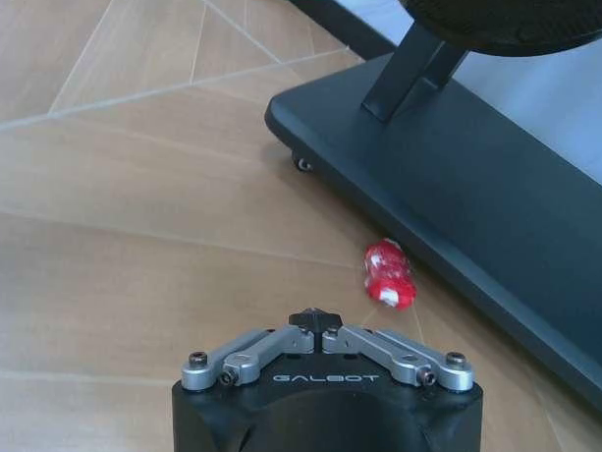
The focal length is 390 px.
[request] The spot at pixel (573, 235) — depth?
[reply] 48.4 cm
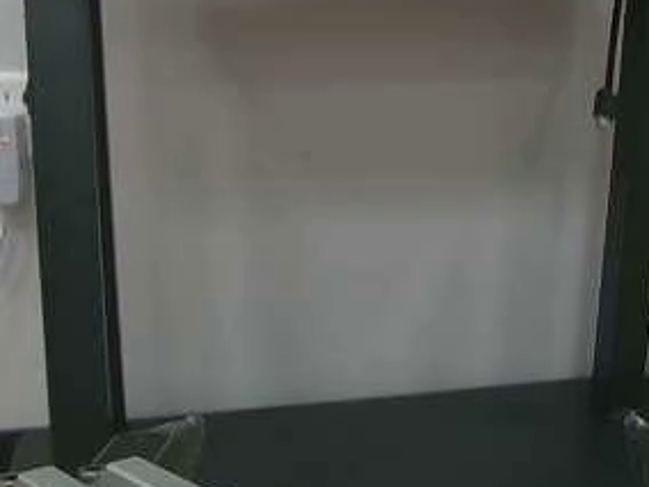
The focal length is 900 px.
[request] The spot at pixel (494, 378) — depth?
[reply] 102.5 cm
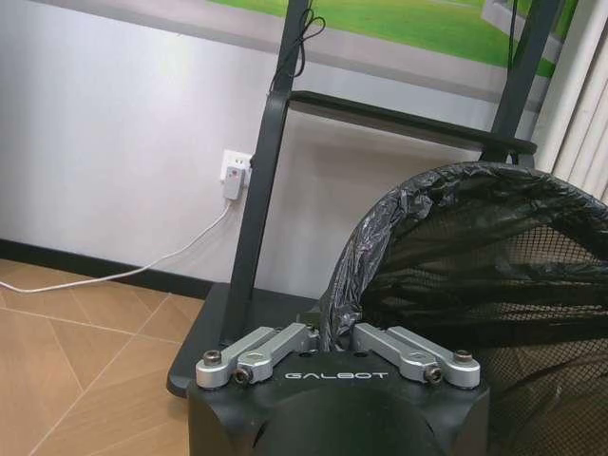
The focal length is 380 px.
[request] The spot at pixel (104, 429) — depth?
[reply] 59.4 cm
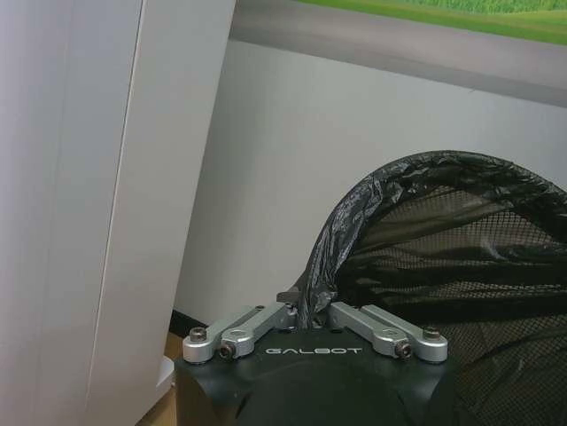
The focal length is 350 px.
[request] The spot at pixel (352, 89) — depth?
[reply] 63.7 cm
